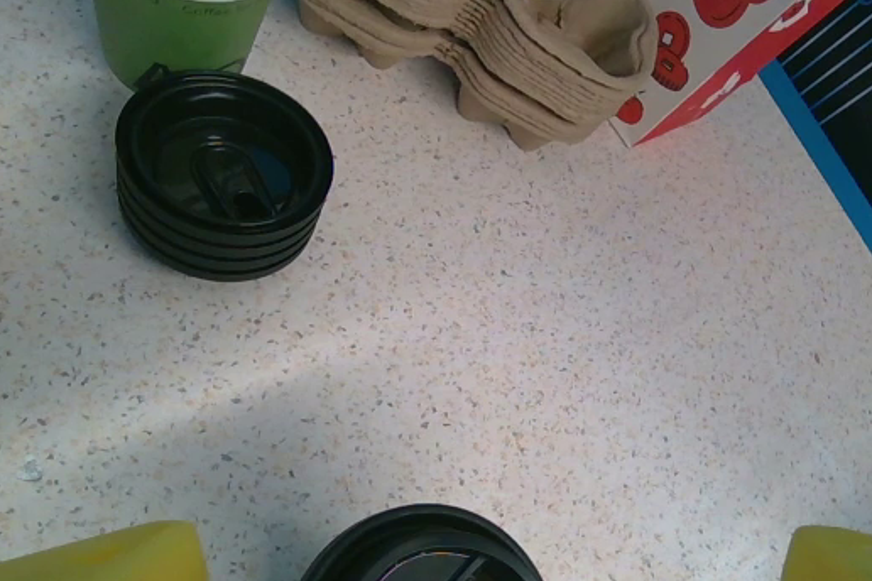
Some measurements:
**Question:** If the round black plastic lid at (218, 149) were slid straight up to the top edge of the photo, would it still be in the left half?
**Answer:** yes

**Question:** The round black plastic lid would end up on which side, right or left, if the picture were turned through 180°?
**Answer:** right

